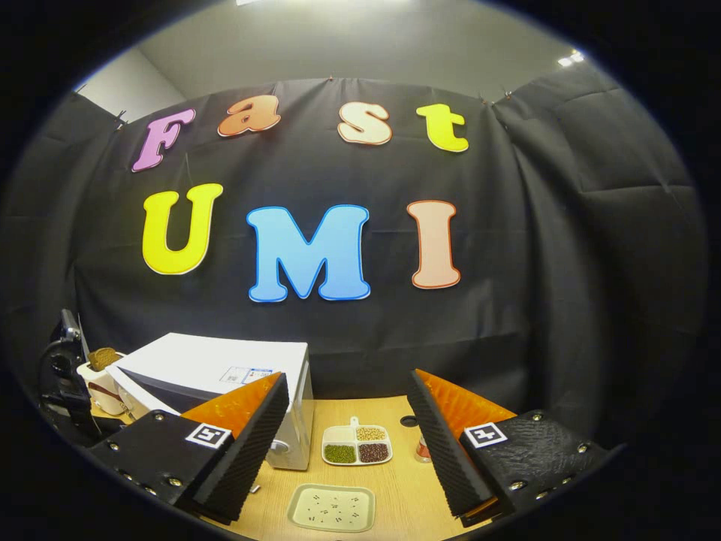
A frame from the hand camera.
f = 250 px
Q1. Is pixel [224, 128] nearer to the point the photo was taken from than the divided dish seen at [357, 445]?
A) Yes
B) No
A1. B)

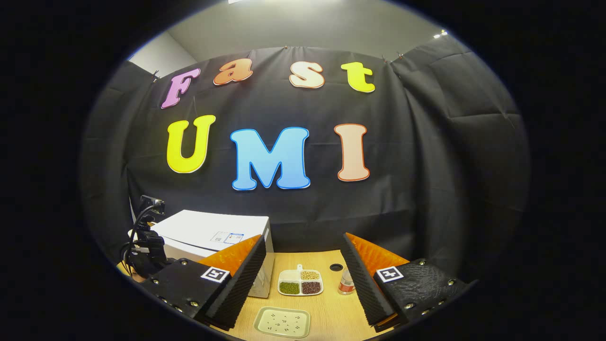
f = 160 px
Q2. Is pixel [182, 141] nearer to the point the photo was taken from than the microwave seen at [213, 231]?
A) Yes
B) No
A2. B)

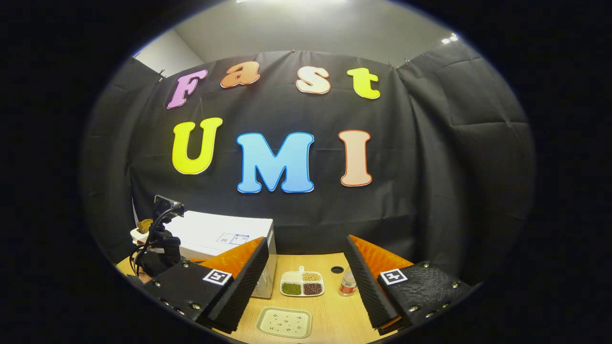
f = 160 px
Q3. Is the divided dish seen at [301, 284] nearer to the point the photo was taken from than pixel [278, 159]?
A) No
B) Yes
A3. B)

